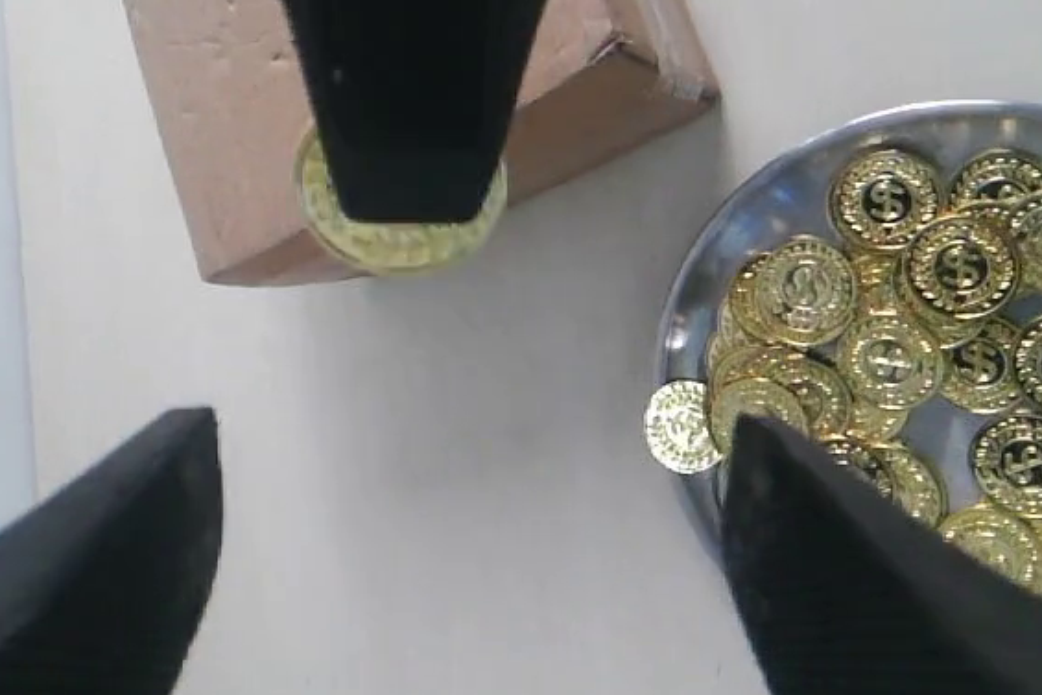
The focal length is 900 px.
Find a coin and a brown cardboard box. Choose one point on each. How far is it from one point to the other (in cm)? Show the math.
Coin: pixel (1020, 450), depth ~ 29.9 cm
Brown cardboard box: pixel (618, 74), depth ~ 27.9 cm
Offset in the image plane ~ 17.9 cm
Depth offset = 29.9 - 27.9 = 2.0 cm
Distance = sqrt(offset in the image plane**2 + depth offset**2) = sqrt(17.9**2 + 2.0**2) = 18.0 cm
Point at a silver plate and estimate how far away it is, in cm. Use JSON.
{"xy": [779, 203], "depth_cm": 33.4}
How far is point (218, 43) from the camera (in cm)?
35.5
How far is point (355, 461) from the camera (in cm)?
45.2
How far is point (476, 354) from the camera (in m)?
0.413
